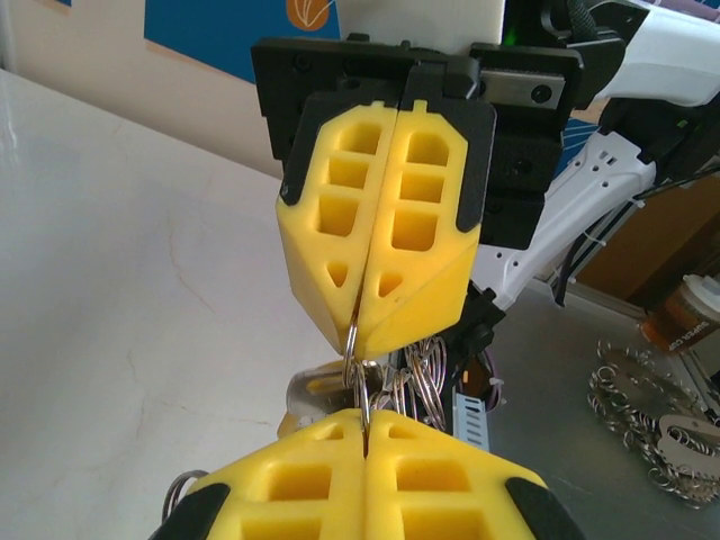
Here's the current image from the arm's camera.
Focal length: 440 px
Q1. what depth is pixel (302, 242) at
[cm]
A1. 10.4 centimetres.

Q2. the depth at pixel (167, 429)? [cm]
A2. 39.2 centimetres.

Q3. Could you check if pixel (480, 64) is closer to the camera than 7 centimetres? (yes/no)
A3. No.

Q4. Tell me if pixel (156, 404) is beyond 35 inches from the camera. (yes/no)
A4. No.

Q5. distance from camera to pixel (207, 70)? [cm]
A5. 68.5 centimetres.

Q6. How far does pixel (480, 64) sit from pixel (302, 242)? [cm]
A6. 8.2 centimetres.

